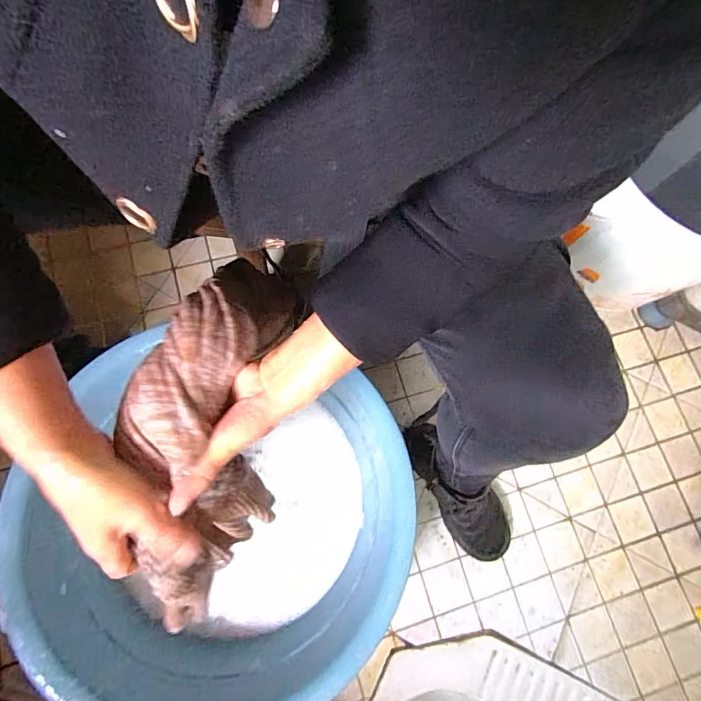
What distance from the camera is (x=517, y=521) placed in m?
0.697

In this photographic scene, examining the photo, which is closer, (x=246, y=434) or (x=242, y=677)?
(x=246, y=434)

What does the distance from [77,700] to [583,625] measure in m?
0.714

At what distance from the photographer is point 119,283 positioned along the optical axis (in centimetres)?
74.3

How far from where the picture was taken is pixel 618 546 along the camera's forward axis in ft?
2.278

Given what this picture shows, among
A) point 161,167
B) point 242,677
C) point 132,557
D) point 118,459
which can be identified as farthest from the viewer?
point 242,677

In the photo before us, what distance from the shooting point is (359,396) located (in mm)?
563

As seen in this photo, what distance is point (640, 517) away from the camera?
2.307 feet

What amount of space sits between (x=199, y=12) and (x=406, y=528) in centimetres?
51.4

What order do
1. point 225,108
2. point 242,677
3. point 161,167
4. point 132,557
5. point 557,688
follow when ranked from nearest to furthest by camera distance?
point 225,108, point 161,167, point 132,557, point 242,677, point 557,688

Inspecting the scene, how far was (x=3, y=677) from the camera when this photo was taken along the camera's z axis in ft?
1.909

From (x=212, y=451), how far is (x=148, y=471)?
0.048m

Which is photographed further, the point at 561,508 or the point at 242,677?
the point at 561,508

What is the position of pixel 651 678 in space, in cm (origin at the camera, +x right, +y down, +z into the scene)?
(48.4, 52.7, 65.5)

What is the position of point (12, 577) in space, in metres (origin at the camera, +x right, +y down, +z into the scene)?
(-0.383, 0.257, 0.462)

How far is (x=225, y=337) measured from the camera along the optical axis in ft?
1.049

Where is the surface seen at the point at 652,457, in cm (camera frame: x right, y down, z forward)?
(54.3, 19.2, 73.4)

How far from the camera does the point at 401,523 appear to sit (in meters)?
0.515

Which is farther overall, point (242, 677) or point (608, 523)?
point (608, 523)

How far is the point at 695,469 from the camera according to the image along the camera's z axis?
0.732 meters

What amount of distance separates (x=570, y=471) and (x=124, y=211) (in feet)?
2.527

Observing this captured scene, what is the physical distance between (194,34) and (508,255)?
0.717 feet

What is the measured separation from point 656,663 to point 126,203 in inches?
37.70
